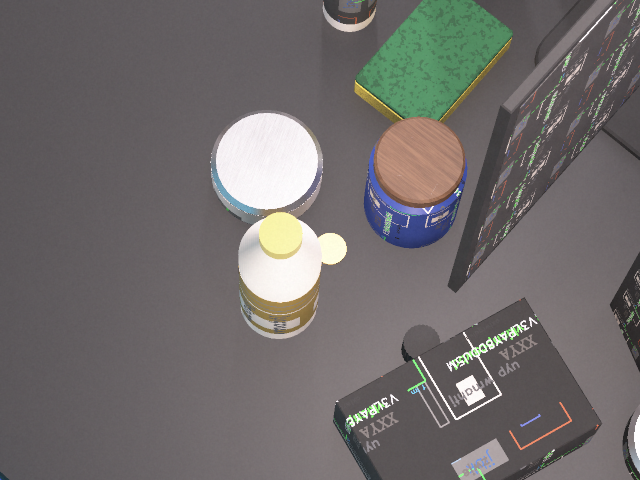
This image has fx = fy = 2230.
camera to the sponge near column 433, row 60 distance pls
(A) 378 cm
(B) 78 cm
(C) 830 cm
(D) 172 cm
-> D
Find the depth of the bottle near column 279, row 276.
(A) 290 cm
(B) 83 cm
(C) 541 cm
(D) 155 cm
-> D
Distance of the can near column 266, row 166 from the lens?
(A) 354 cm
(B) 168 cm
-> B
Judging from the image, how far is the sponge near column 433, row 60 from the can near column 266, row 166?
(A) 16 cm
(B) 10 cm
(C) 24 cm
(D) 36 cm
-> A
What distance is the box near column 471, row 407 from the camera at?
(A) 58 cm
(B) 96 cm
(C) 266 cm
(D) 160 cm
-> D
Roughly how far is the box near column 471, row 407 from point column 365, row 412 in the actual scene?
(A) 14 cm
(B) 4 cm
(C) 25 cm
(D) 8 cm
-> D
